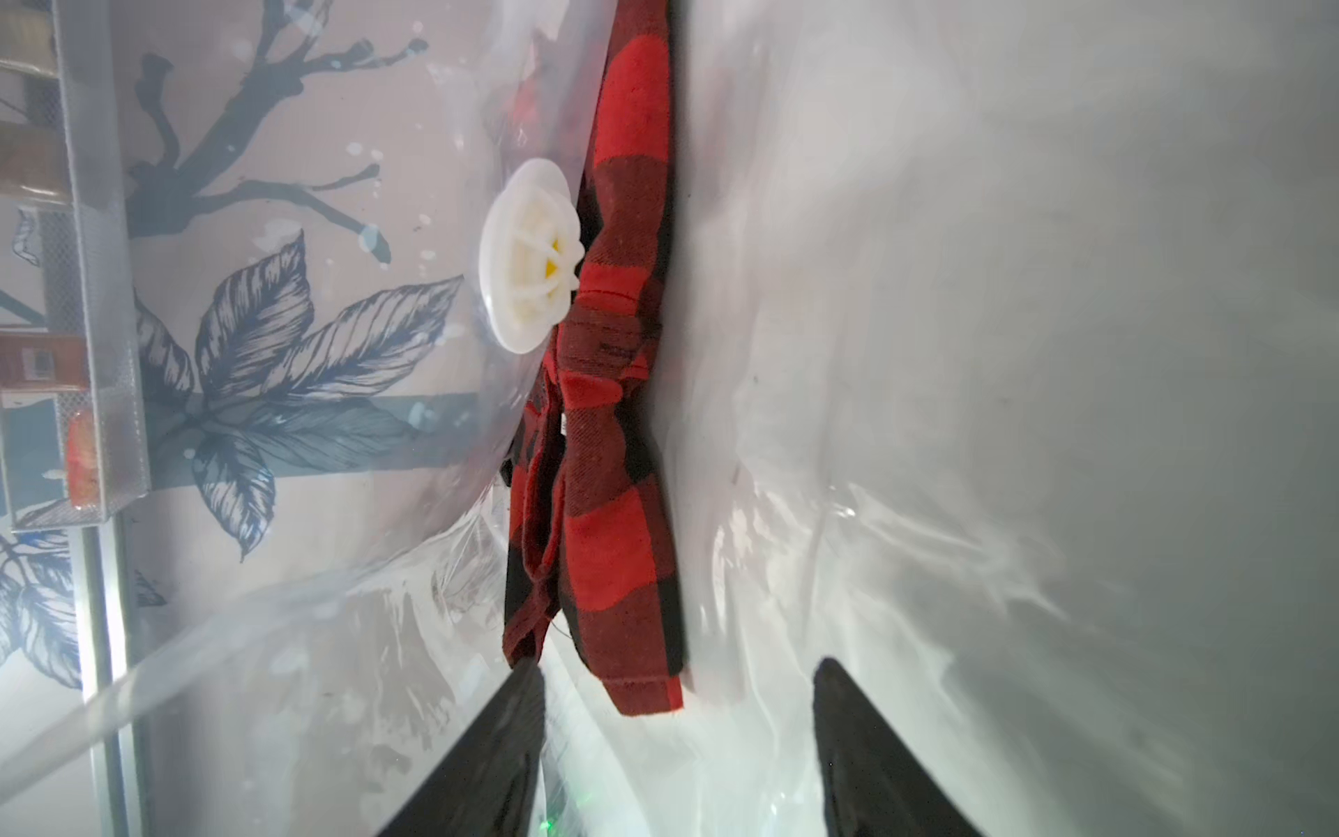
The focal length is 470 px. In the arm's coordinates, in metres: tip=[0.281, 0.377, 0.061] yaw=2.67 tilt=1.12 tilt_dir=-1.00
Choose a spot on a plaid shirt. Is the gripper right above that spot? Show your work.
Plaid shirt: at (616, 508)
Going straight down, the gripper lands at: (857, 627)
Error right in the image ~ -0.109 m
Error up in the image ~ 0.014 m
Image right, in the arm's axes = (cos(yaw), sin(yaw)) = (cos(2.67), sin(2.67)) = (-0.891, 0.454)
Image up, in the arm's axes = (-sin(yaw), cos(yaw)) = (-0.454, -0.891)
Move = error right * image right + error up * image up = -0.109 * (-0.891, 0.454) + 0.014 * (-0.454, -0.891) = (0.091, -0.062) m
Target = tip + move = (0.281, 0.377) + (0.091, -0.062) = (0.372, 0.315) m
Length of the move = sqrt(0.091**2 + (-0.062)**2) = 0.110 m
Lined up (within 0.02 m)? 0.110 >= 0.02, so no
